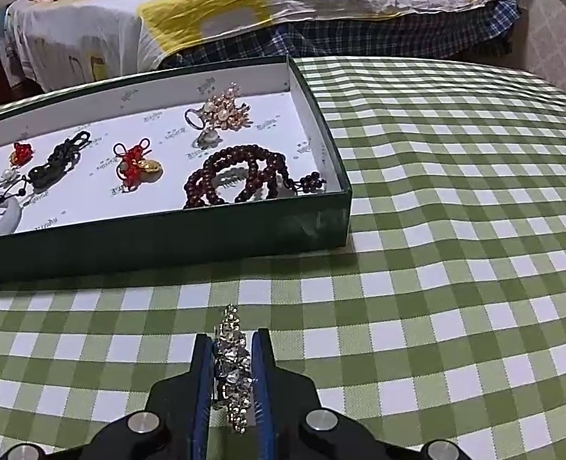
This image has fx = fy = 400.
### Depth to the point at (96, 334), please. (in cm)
16.5 centimeters.

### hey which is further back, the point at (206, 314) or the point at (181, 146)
The point at (181, 146).

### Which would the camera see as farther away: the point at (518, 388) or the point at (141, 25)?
The point at (141, 25).

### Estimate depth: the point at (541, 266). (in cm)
18.2 centimeters.

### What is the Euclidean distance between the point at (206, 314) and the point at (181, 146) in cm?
15.6 centimeters.

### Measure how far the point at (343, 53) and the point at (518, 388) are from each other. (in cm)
73.3 centimeters.

